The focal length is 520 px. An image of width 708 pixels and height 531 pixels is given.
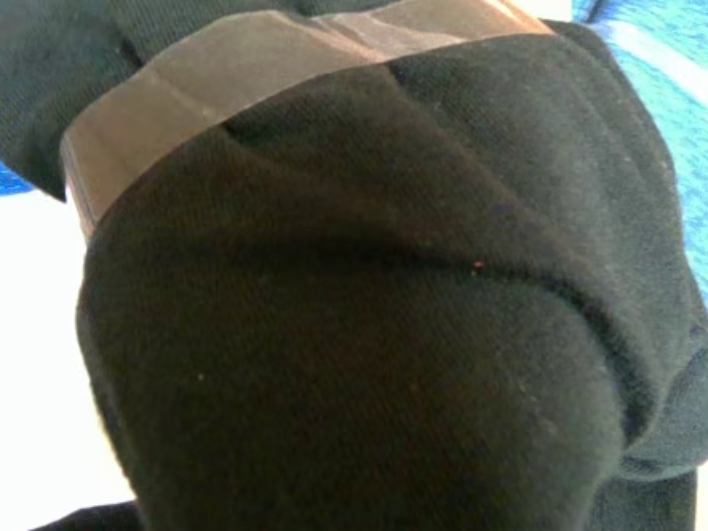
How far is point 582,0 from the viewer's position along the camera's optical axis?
0.256m

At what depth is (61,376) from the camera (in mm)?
232

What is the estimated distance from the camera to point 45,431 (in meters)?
0.231

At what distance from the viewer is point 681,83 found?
0.246 m

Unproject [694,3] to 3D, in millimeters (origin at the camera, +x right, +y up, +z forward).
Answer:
(166, 127, 240)

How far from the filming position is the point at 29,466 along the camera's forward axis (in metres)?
0.230

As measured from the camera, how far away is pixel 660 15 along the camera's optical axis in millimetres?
241

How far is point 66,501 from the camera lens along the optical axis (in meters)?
0.234

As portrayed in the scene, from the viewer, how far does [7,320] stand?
0.227 meters

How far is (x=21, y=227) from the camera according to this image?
22.7 centimetres
